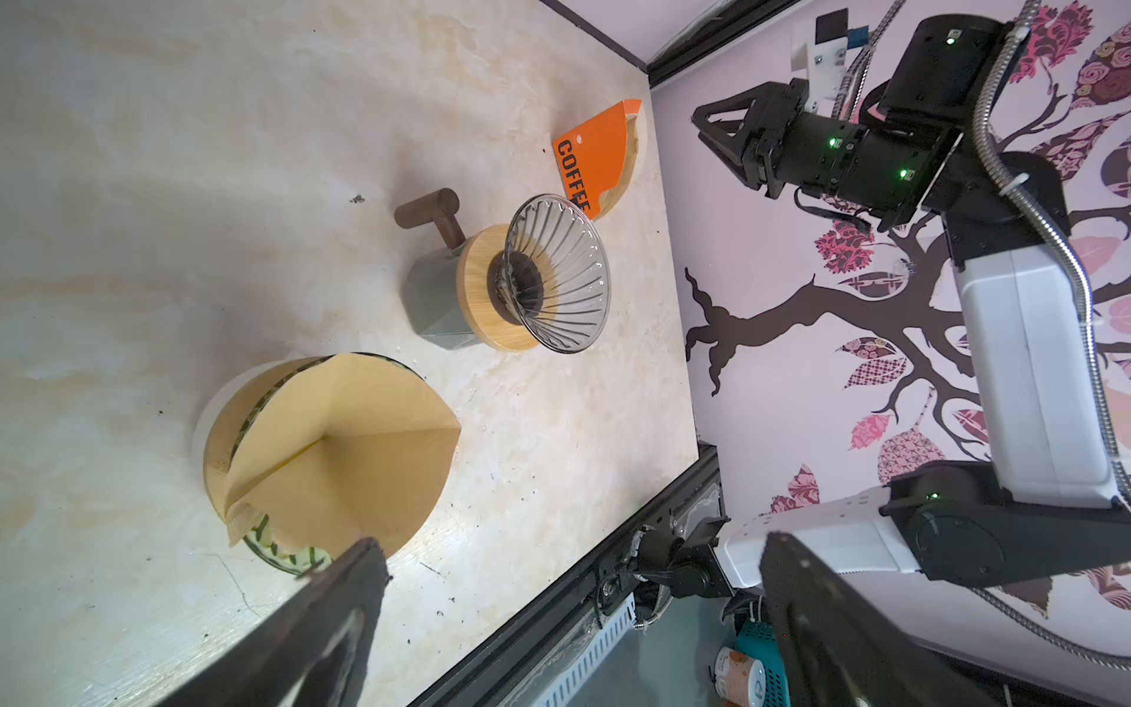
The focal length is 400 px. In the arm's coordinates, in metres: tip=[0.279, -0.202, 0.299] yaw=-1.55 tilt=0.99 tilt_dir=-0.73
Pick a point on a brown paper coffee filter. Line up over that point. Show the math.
Brown paper coffee filter: pixel (339, 430)
Where the gripper would land: (333, 485)
Error right in the picture ≈ 0.009 m
Error up in the picture ≈ 0.026 m
Picture right, in the arm's axes = (cos(yaw), sin(yaw)) = (cos(-1.55), sin(-1.55)) = (0.021, -1.000)
Picture up, in the arm's axes = (-sin(yaw), cos(yaw)) = (1.000, 0.021)
Move = error right × picture right + error up × picture up = 0.009 × (0.021, -1.000) + 0.026 × (1.000, 0.021) = (0.026, -0.008) m
New position = tip + move = (0.279, -0.202) + (0.026, -0.008) = (0.305, -0.210) m
Distance to move = √(0.026² + (-0.008)²) = 0.027 m
Lined up before the move (within 0.02 m)? 0.027 ≥ 0.02, so no
